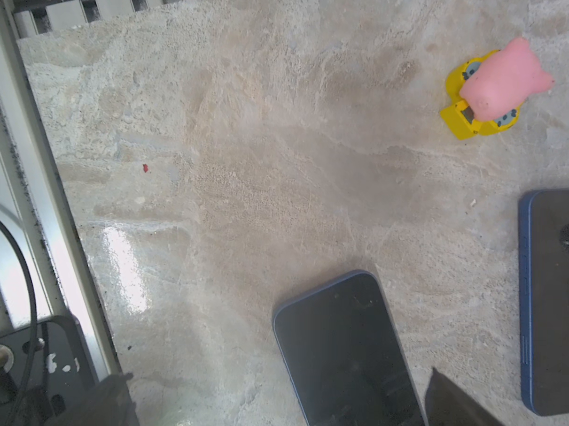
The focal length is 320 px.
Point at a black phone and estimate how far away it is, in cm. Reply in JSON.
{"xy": [333, 328], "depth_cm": 18.6}
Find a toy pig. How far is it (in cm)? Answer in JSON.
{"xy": [512, 76], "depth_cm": 17.5}
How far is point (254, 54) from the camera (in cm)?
19.4
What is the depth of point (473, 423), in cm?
7.1
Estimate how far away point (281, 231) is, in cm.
19.5
